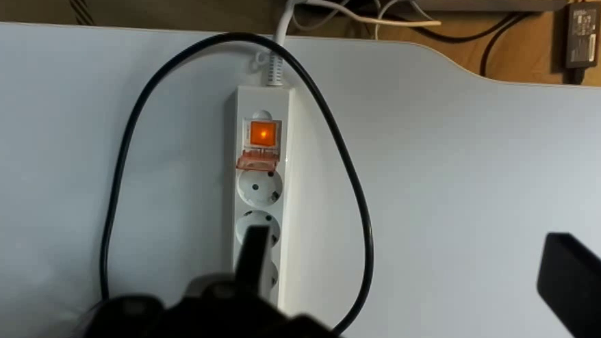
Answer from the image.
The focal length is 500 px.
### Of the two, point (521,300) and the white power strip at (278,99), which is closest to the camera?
It looks like the white power strip at (278,99) is nearer.

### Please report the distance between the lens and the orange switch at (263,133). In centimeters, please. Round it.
It's 43 cm away.

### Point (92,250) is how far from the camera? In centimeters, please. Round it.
It's about 51 cm away.

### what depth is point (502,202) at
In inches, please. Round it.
18 in from the camera.

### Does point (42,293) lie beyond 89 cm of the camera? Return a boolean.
false

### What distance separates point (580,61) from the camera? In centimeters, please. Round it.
Approximately 110 cm.

